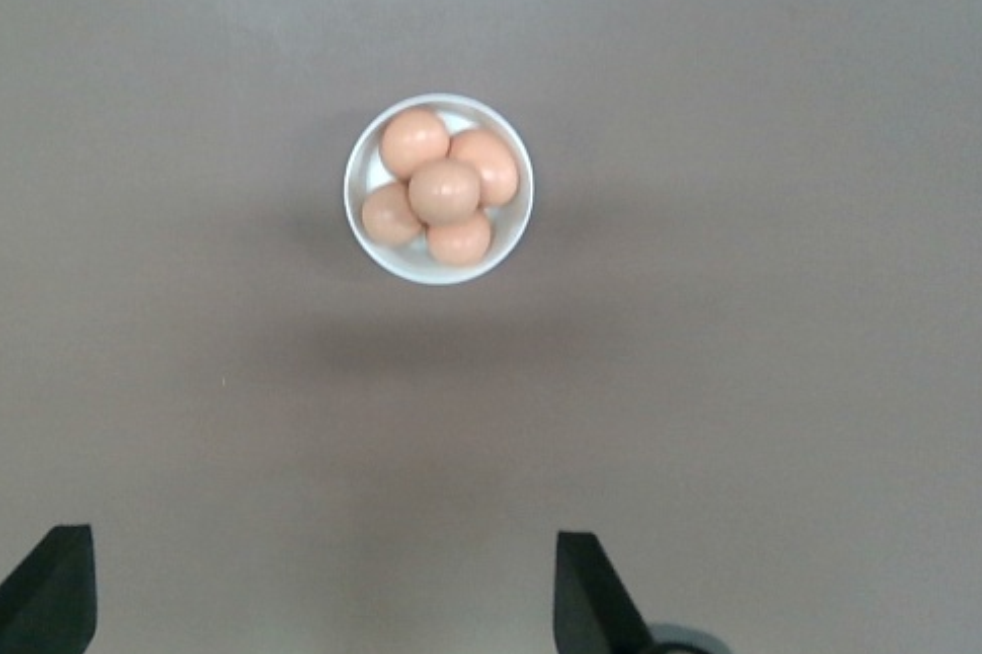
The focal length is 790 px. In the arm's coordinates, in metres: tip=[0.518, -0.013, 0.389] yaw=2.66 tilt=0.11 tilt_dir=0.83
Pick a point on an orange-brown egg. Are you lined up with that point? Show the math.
Orange-brown egg: pixel (444, 187)
Going straight down, the gripper lands at: (376, 233)
Gap right in the picture ≈ 0.043 m
Gap up in the picture ≈ 0.029 m
Picture right, in the arm's axes = (cos(yaw), sin(yaw)) = (cos(2.66), sin(2.66)) = (-0.886, 0.463)
Picture up, in the arm's axes = (-sin(yaw), cos(yaw)) = (-0.463, -0.886)
Move = gap right * picture right + gap up * picture up = 0.043 * (-0.886, 0.463) + 0.029 * (-0.463, -0.886) = (-0.052, -0.006) m
Target = tip + move = (0.518, -0.013) + (-0.052, -0.006) = (0.466, -0.019) m
Length of the move = sqrt((-0.052)^2 + (-0.006)^2) = 0.052 m
Lined up (within 0.02 m)? 0.052 >= 0.02, so no
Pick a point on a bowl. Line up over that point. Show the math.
Bowl: pixel (462, 112)
Going straight down, the gripper lands at: (376, 233)
Gap right in the picture ≈ 0.057 m
Gap up in the picture ≈ 0.074 m
Picture right, in the arm's axes = (cos(yaw), sin(yaw)) = (cos(2.66), sin(2.66)) = (-0.886, 0.463)
Picture up, in the arm's axes = (-sin(yaw), cos(yaw)) = (-0.463, -0.886)
Move = gap right * picture right + gap up * picture up = 0.057 * (-0.886, 0.463) + 0.074 * (-0.463, -0.886) = (-0.085, -0.039) m
Target = tip + move = (0.518, -0.013) + (-0.085, -0.039) = (0.433, -0.052) m
Length of the move = sqrt((-0.085)^2 + (-0.039)^2) = 0.094 m
Lined up before the move (within 0.02 m)? 0.094 >= 0.02, so no
